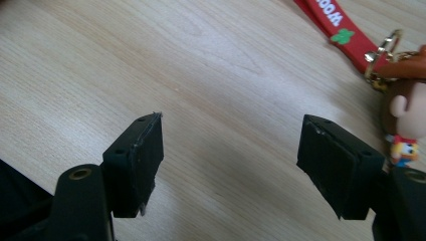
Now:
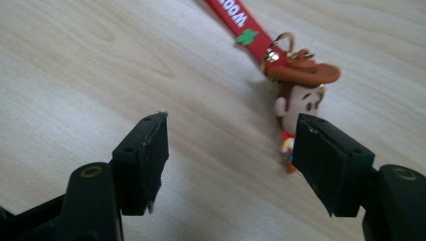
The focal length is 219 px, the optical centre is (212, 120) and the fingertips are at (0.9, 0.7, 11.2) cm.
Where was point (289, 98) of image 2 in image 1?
[411, 97]
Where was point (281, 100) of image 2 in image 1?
[401, 99]
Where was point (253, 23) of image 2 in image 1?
[349, 23]
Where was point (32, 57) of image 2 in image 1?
[116, 50]
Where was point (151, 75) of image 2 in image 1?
[239, 72]
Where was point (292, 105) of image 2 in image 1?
[414, 105]
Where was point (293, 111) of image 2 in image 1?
[414, 112]
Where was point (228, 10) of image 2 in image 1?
[324, 8]
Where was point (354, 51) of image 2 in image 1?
out of view
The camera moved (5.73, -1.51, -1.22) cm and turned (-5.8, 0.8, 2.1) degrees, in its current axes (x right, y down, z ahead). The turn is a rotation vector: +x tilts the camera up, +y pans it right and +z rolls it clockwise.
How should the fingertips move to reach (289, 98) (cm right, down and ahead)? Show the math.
Match in image 1: (411, 97)
Lens distortion: small
With the camera's turn undone = (411, 97) rotated by (5.8, -0.8, -2.1) degrees = (408, 67)
Parallax in x = 408 − 289 = 119 px
Pixels from centre = 408 − 212 = 196 px
Depth = (focal length × move right − pixels from centre × move ahead) / parallax = (219 × 5.73 − 196 × (-1.22)) / 119 = (1254.87 − (-239.12)) / 119 = 1493.99 / 119 = 12.6 cm
Right of the camera = (x − centre x) × depth / focal length = (289 − 212) × 12.6 / 219 = 4.4 cm
Down from the camera = (y − centre y) × depth / focal length = (98 − 120) × 12.6 / 219 = -1.3 cm
Offset = (right, down, depth) − fingertips = (4.4, -1.3, 12.6) − (0.9, 0.7, 11.2) = (3.5, -2.0, 1.4) cm
Would the fingertips close on that exact spot? no
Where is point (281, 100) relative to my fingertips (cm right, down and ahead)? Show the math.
Match in image 1: (401, 99)
Lens distortion: small
With the camera's turn undone = (401, 99) rotated by (5.8, -0.8, -2.1) degrees = (397, 70)
Parallax in x = 397 − 281 = 116 px
Pixels from centre = 397 − 212 = 185 px
Depth = (focal length × move right − pixels from centre × move ahead) / parallax = (219 × 5.73 − 185 × (-1.22)) / 116 = (1254.87 − (-225.7)) / 116 = 1480.57 / 116 = 12.8 cm
Right of the camera = (x − centre x) × depth / focal length = (281 − 212) × 12.8 / 219 = 4.0 cm
Down from the camera = (y − centre y) × depth / focal length = (100 − 120) × 12.8 / 219 = -1.2 cm
Offset = (right, down, depth) − fingertips = (4.0, -1.2, 12.8) − (0.9, 0.7, 11.2) = (3.1, -1.9, 1.6) cm
Would the fingertips close on that exact spot? no
